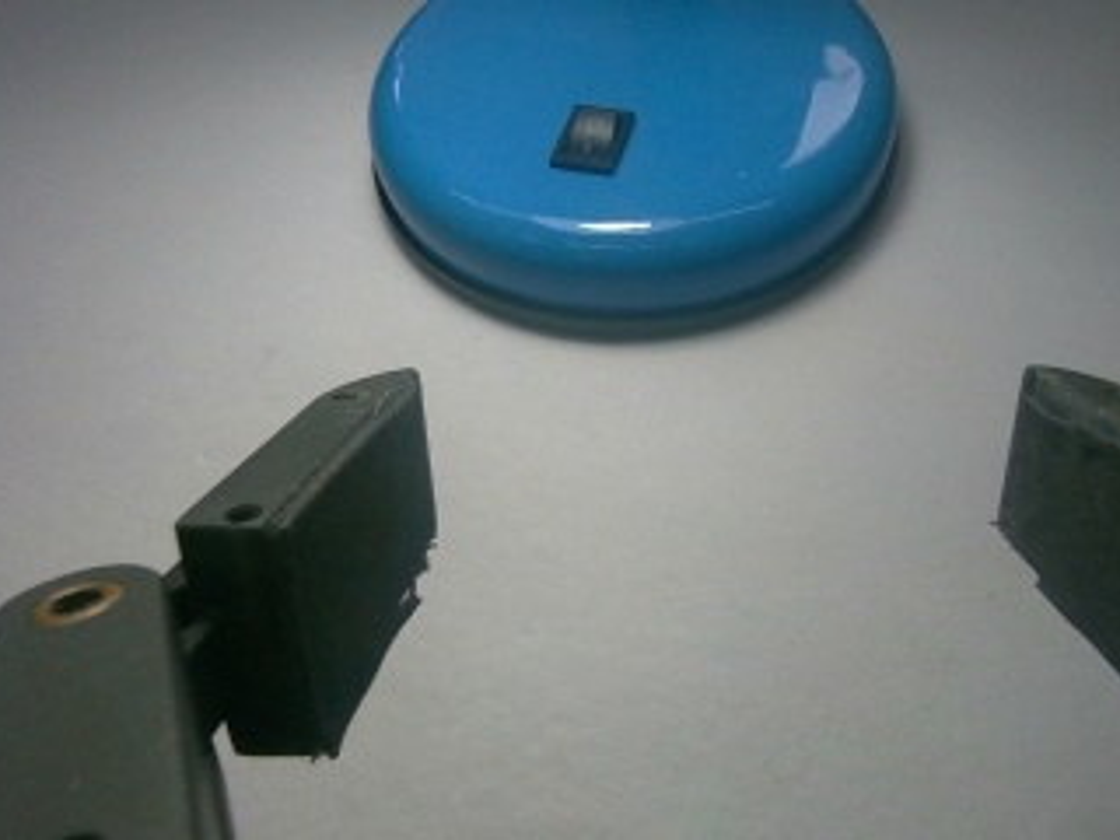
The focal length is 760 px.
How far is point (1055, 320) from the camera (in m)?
0.18
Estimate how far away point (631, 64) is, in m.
0.20
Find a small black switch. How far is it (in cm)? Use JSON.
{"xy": [593, 138], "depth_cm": 17.8}
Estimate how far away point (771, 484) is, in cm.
16.0
